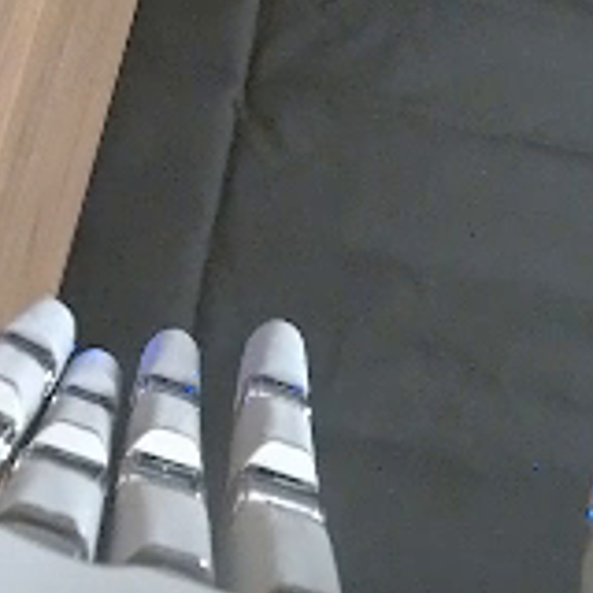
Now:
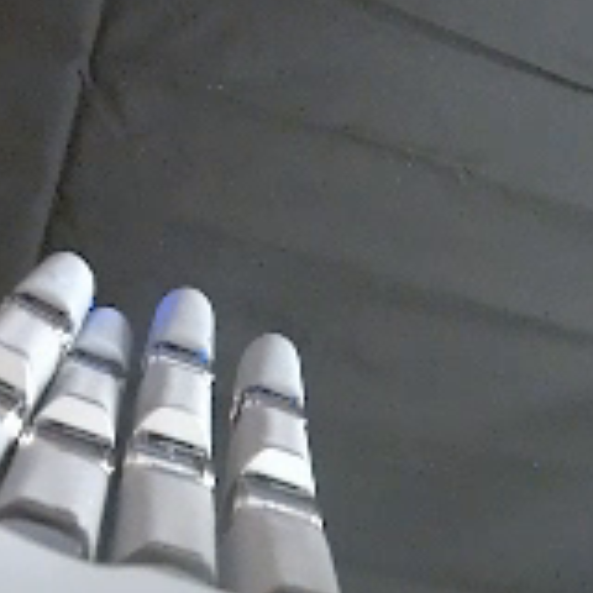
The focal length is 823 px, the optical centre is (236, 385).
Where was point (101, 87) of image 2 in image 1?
[257, 114]
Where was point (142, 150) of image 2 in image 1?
[304, 177]
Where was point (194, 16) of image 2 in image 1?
[354, 30]
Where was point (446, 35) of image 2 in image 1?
out of view
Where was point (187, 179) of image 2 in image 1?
[354, 206]
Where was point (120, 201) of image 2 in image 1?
[281, 235]
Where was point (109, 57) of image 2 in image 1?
[264, 82]
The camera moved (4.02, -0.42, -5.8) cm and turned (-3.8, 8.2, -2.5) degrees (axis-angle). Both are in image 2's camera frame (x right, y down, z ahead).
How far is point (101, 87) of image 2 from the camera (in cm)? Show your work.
Same point in image 1: (257, 114)
Lens distortion: small, but non-square pixels can throw off triangulation
Estimated depth ~ 56.4 cm
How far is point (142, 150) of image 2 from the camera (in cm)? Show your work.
Same point in image 1: (304, 177)
Lens distortion: small, but non-square pixels can throw off triangulation
Estimated depth ~ 57.1 cm
